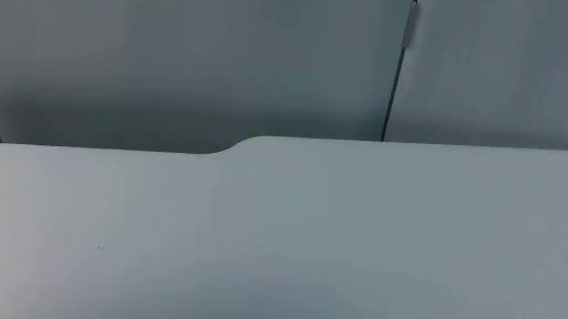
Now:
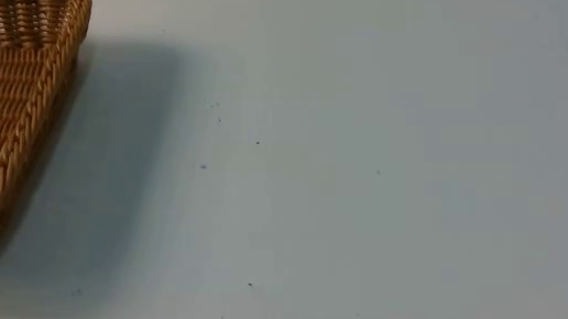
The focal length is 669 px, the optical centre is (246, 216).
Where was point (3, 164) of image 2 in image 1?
out of view
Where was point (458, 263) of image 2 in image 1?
out of view
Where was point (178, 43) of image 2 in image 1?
[113, 278]
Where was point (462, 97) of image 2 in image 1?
out of view
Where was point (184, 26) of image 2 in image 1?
[121, 252]
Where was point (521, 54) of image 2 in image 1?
[507, 310]
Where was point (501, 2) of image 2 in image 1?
[482, 228]
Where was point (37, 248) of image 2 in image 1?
out of view
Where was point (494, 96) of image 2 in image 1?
out of view
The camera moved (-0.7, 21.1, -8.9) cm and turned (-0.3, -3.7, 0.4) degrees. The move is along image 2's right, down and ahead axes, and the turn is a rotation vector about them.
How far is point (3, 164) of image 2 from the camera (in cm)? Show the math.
Same point in image 1: out of view, so can't triangulate
Depth ≈ 45.7 cm
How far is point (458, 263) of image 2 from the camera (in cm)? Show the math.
Same point in image 1: out of view, so can't triangulate
Depth ≈ 45.3 cm
